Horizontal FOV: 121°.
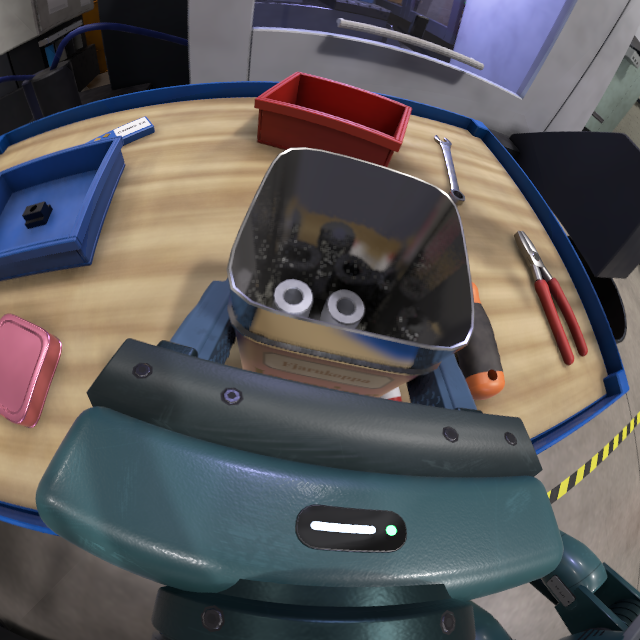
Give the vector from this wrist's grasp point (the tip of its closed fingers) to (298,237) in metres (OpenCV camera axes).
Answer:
(-0.017, -0.029, 0.000)

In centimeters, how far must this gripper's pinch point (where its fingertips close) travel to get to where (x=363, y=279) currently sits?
3.3

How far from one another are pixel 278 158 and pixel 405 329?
92mm

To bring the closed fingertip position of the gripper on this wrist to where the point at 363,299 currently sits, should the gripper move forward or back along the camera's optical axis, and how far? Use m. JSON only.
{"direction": "forward", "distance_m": 0.042}

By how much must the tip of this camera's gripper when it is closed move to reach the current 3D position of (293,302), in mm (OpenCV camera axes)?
(-22, 2, 41)

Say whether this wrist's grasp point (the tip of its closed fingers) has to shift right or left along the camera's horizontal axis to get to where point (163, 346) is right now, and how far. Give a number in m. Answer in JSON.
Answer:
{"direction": "left", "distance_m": 0.049}

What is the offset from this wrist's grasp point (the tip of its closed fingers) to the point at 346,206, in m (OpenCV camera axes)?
(0.006, -0.038, -0.024)

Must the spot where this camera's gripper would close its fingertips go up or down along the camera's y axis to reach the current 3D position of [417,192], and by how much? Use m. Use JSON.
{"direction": "up", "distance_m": 0.040}

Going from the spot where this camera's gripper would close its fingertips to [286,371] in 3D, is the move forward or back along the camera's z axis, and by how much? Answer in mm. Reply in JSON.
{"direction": "back", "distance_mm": 40}

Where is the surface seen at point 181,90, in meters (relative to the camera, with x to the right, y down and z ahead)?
(-0.202, -0.335, 0.319)

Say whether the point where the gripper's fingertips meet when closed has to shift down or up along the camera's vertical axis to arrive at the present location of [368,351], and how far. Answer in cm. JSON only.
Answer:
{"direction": "down", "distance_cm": 2.2}

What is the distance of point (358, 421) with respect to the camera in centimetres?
6.1

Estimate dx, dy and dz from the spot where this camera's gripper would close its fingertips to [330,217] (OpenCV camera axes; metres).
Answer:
(-0.001, -0.035, -0.016)

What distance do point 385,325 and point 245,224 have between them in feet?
0.36

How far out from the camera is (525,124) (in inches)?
27.53

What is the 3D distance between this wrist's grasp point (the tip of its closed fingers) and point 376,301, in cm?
4.5

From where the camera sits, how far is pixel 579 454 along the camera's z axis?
3.410 feet

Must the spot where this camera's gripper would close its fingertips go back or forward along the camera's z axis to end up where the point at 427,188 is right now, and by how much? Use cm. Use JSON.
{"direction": "back", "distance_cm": 4.2}

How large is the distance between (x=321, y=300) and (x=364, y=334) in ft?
0.43

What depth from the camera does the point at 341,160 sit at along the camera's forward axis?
10.7cm
